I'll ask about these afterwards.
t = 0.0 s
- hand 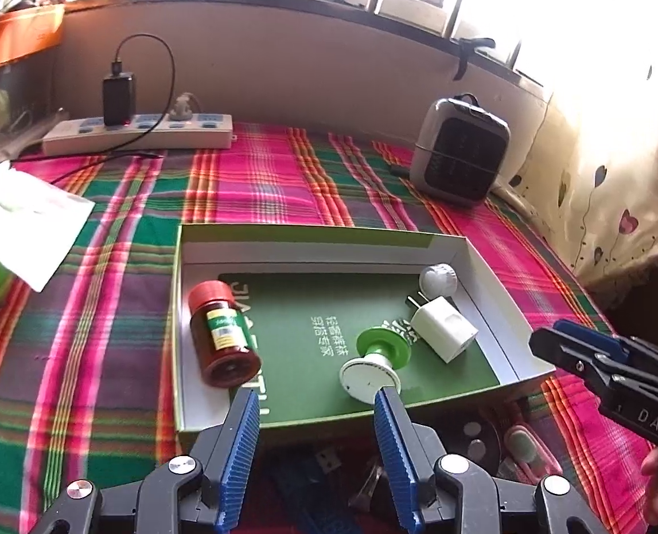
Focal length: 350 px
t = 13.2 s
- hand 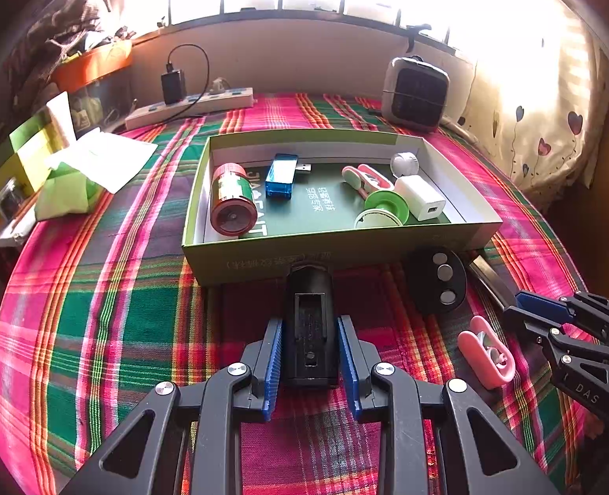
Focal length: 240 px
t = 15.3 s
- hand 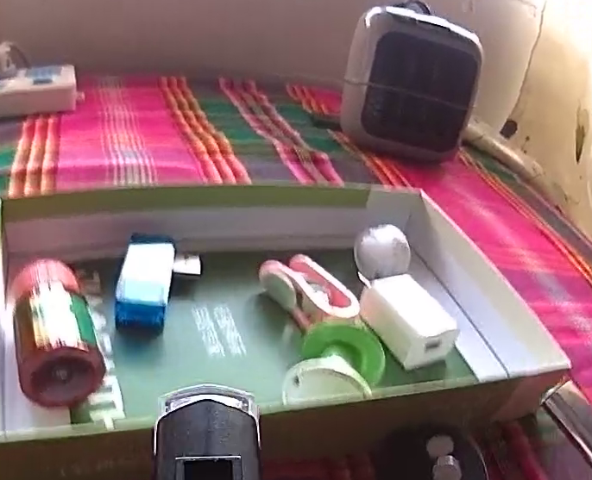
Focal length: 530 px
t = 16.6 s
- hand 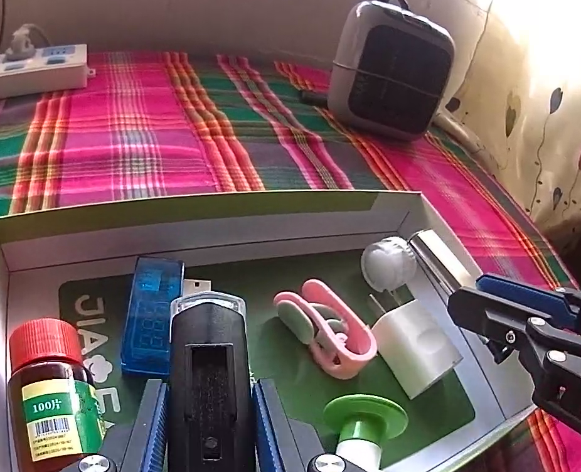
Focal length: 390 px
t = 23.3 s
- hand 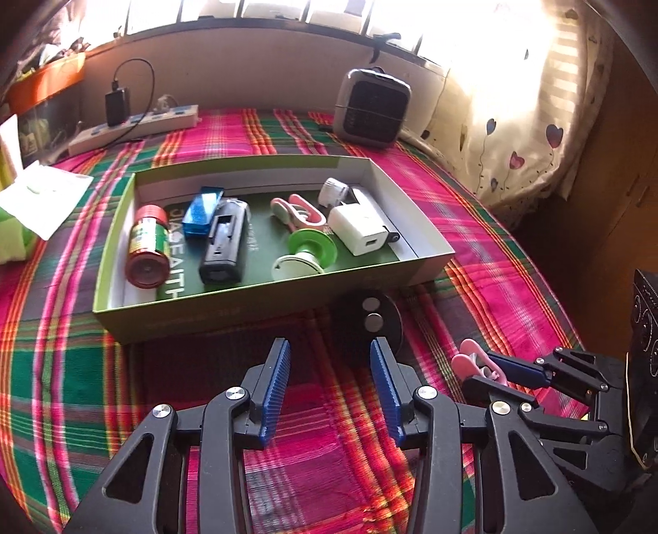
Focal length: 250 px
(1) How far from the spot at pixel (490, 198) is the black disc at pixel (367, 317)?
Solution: 21.9 inches
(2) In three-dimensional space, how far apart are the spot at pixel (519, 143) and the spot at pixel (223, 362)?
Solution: 28.5 inches
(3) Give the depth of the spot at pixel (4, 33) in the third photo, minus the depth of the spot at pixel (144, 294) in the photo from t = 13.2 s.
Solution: 15.4 inches
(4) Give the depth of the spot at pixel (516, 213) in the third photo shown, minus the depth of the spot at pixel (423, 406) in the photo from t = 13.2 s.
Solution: 15.7 inches
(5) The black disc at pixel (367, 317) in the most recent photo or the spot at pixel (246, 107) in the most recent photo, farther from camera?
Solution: the spot at pixel (246, 107) in the most recent photo
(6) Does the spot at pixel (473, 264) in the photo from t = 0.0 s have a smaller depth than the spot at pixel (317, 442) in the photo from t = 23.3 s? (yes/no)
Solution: no
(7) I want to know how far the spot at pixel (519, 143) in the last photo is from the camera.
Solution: 16.9 inches
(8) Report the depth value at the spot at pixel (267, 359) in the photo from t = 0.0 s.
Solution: 7.8 inches
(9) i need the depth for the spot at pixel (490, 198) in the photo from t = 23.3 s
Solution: 19.5 inches
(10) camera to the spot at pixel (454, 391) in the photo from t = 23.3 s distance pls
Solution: 5.7 inches
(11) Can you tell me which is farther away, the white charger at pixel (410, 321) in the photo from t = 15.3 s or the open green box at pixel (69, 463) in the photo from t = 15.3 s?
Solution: the white charger
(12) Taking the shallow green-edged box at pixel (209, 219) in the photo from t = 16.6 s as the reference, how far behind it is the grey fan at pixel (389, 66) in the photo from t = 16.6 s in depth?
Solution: 6.1 inches
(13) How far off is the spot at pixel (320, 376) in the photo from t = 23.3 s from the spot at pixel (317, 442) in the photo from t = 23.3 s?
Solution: 1.5 inches
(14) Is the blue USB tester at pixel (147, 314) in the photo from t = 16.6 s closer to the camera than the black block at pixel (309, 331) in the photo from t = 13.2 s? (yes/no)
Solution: no
